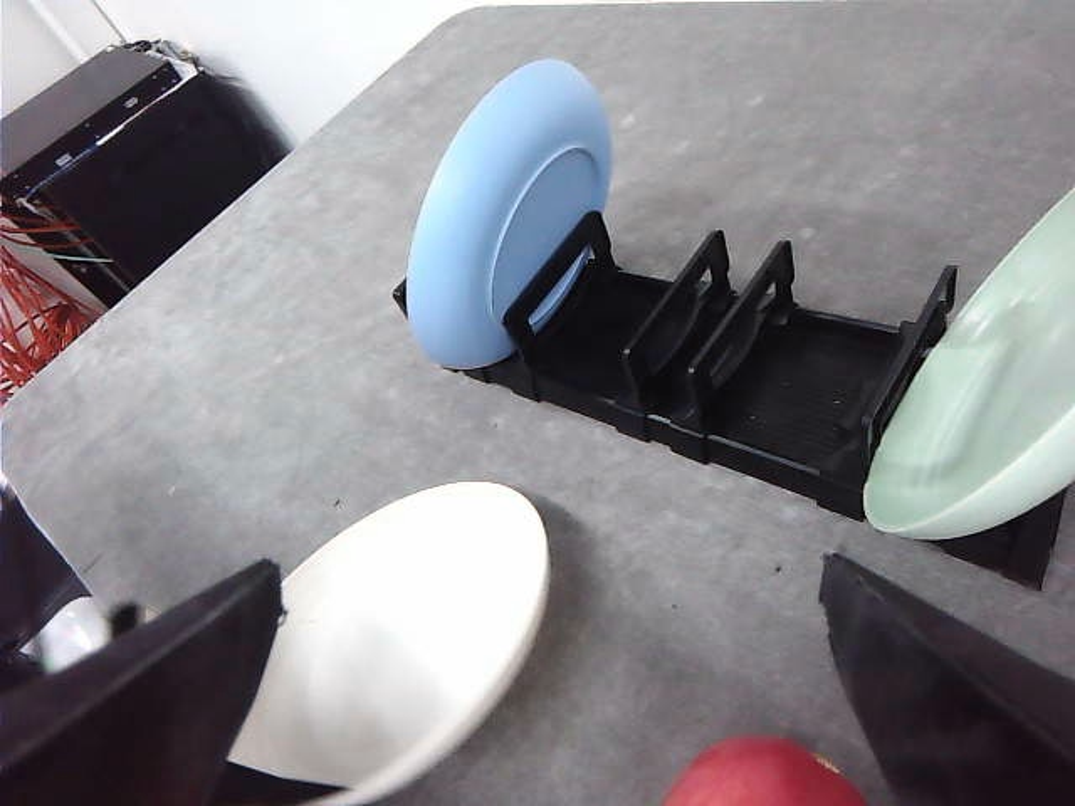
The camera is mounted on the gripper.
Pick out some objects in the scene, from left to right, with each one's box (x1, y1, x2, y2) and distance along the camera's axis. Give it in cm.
blue plate: [406, 60, 611, 369]; 41.9 cm
black dish rack: [465, 212, 1063, 588]; 45.9 cm
light green plate: [863, 191, 1075, 539]; 34.4 cm

